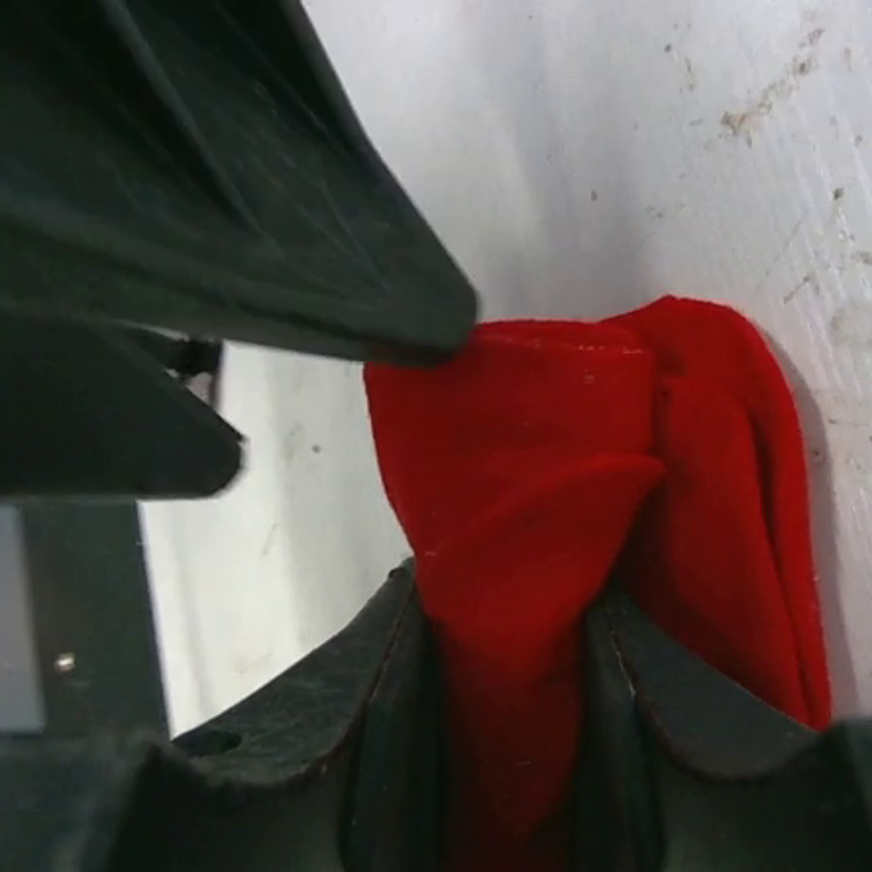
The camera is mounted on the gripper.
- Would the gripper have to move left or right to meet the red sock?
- Pretty sure it's right.
